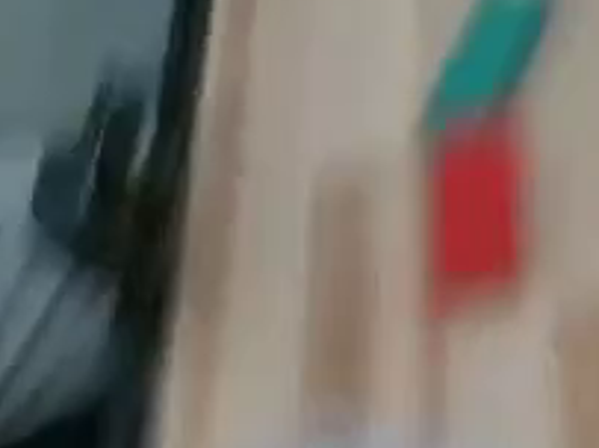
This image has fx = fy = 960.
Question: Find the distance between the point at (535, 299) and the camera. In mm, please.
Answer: 291 millimetres

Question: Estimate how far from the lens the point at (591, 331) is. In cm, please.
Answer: 27.6 centimetres

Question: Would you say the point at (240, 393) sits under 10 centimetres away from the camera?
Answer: no

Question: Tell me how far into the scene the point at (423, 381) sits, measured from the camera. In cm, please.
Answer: 29.3 centimetres

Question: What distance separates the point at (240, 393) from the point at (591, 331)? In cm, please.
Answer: 11.9 centimetres

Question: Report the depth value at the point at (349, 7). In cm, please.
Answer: 40.5 centimetres

